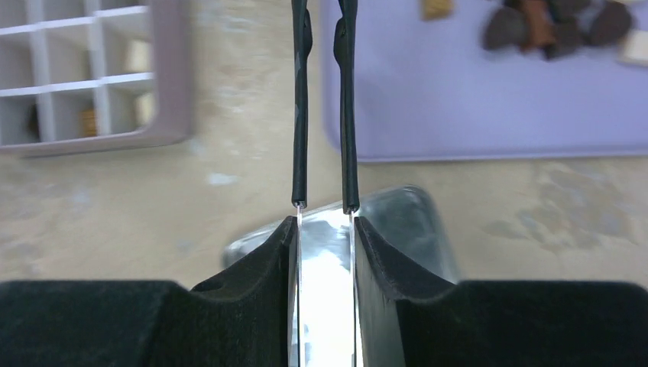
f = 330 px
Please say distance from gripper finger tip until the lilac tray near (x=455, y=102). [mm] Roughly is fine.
Approximately 185 mm.

